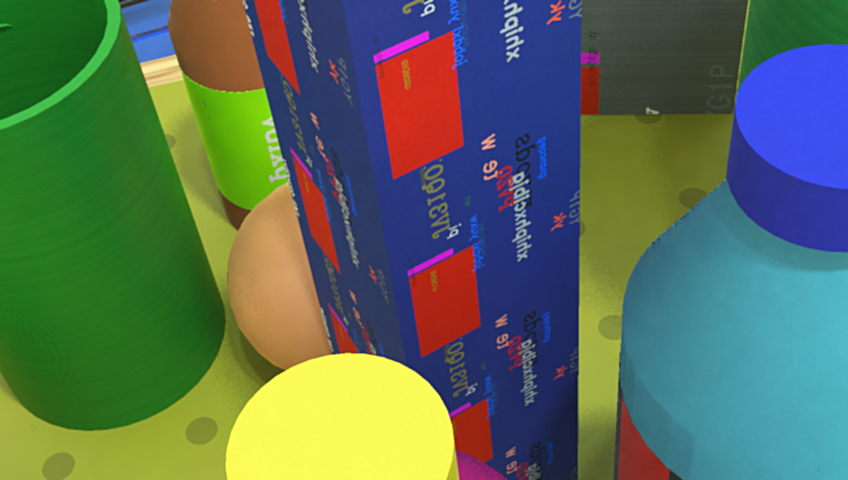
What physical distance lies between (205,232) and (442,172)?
19.8 centimetres

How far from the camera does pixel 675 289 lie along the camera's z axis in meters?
0.198

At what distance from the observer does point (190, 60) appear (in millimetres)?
332

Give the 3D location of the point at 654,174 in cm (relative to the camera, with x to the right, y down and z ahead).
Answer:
(7.4, -2.1, 38.8)

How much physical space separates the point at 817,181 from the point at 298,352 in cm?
17.6

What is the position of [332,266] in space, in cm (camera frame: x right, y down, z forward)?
(-1.9, 0.6, 25.7)

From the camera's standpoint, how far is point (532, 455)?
0.289m

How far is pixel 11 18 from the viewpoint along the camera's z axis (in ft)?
1.023

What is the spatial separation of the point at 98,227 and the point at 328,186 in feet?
0.283

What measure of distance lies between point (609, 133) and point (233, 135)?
0.419 ft

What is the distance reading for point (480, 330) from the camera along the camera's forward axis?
24.3cm

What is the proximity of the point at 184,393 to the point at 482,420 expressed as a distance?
11.5 centimetres

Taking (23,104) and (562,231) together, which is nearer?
(562,231)

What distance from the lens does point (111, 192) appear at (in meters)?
0.288

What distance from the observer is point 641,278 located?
0.695ft

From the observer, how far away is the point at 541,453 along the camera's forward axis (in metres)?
0.291

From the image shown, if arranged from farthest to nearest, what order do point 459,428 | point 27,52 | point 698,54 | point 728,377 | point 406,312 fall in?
1. point 698,54
2. point 27,52
3. point 459,428
4. point 406,312
5. point 728,377

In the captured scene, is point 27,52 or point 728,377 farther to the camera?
point 27,52

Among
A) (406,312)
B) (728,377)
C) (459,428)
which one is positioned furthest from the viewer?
(459,428)

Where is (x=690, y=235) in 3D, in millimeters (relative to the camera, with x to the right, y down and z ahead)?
(44, -1, 198)

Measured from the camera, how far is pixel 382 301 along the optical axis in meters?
0.231

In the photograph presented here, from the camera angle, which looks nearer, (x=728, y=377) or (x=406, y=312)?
(x=728, y=377)

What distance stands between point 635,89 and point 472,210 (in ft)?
0.642
